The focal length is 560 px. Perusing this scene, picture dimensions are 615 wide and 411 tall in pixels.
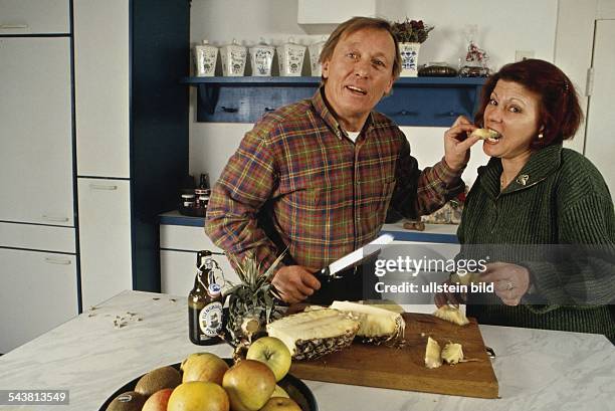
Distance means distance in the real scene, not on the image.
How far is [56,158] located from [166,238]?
682 mm

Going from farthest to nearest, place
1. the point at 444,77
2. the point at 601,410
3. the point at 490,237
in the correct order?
the point at 444,77 > the point at 490,237 > the point at 601,410

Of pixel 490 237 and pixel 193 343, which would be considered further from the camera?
pixel 490 237

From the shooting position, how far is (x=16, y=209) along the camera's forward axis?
292 centimetres

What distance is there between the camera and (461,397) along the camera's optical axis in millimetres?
979

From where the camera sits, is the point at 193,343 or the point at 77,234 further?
the point at 77,234

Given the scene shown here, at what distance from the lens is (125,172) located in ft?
9.07

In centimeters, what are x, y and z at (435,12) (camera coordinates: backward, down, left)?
(-292, -101, -67)

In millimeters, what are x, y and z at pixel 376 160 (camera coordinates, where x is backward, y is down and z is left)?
(-1665, -135, -206)

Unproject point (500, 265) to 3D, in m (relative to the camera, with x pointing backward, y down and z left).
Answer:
(-1.30, 0.14, -0.45)

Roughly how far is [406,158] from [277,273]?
647mm

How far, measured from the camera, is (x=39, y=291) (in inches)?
117

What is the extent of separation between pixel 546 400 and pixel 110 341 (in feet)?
2.83

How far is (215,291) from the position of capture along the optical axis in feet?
3.80

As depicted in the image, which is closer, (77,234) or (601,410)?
(601,410)

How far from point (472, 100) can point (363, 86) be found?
1.48 metres

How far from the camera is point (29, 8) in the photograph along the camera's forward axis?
2.75 metres

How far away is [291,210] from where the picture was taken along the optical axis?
161cm

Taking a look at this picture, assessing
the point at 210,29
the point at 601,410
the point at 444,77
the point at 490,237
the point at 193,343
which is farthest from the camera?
the point at 210,29

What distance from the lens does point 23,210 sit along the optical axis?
2.91m

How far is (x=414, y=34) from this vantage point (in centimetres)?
271

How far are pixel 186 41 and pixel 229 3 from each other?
33 cm

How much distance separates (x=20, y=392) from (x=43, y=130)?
7.12 ft
